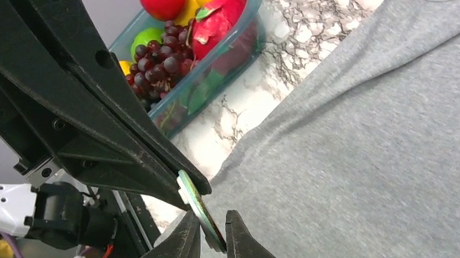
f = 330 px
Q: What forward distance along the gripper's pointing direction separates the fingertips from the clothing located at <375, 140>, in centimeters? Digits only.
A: 17.9
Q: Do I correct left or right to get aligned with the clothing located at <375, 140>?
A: right
